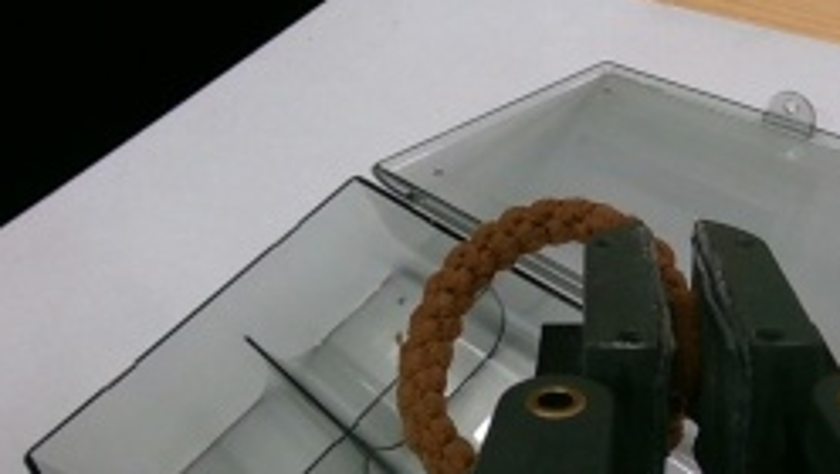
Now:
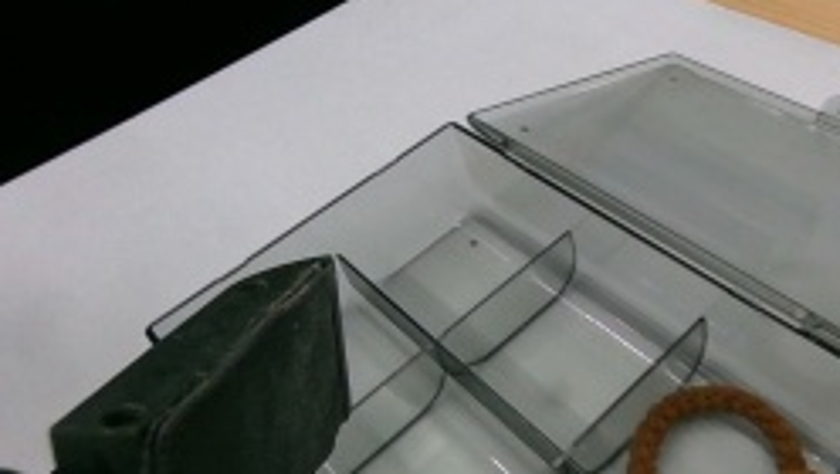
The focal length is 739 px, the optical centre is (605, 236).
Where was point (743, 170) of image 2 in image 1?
[686, 187]
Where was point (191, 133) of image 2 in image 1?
[111, 205]
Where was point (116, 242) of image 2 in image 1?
[33, 335]
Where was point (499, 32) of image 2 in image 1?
[426, 57]
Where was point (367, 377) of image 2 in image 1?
[288, 468]
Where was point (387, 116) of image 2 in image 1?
[312, 164]
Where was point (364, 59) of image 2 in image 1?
[287, 102]
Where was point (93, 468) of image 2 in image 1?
on the gripper
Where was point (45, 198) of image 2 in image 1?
out of view
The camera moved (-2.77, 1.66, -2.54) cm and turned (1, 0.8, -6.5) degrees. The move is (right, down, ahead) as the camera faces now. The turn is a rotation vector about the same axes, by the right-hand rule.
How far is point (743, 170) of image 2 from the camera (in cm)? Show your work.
Same point in image 1: (686, 187)
Lens distortion: small
Corrected for the turn = (686, 187) rotated by (-1, -0.8, 6.5) degrees = (680, 209)
Shift in x = 680 - 743 = -63 px
Pixels from centre = 680 - 605 = 75 px
Depth = (focal length × move right - pixels from centre × move ahead) / shift = (739 × (-2.77) - 75 × (-2.54)) / (-63) = (-2047.03 - (-190.5)) / (-63) = -1856.53 / (-63) = 29.5 cm
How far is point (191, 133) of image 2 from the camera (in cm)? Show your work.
Same point in image 1: (111, 205)
Lens distortion: small
Corrected for the turn = (111, 205) rotated by (-1, -0.8, 6.5) degrees = (103, 161)
Shift in x = 103 - 191 = -88 px
Pixels from centre = 103 - 605 = -502 px
Depth = (focal length × move right - pixels from centre × move ahead) / shift = (739 × (-2.77) - (-502) × (-2.54)) / (-88) = (-2047.03 - 1275.08) / (-88) = -3322.11 / (-88) = 37.8 cm
